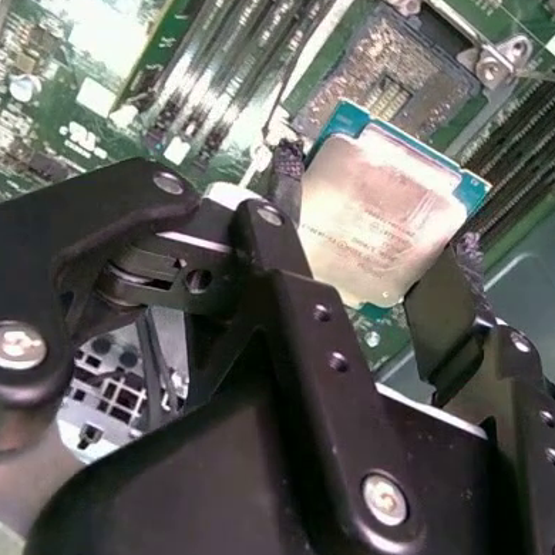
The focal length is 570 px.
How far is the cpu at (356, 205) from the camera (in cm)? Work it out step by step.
Physical size ≈ 4.2 cm
Edge pixels: (304, 174), (438, 255)
Apparent size = √((438 - 304)² + (255 - 174)²) = 157 px
Distance from the camera = focal length · physical size / apparent size = 570 · 4.2 / 157 = 15.2 cm
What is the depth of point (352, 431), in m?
0.068
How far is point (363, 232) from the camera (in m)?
0.147
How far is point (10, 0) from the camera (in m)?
0.208
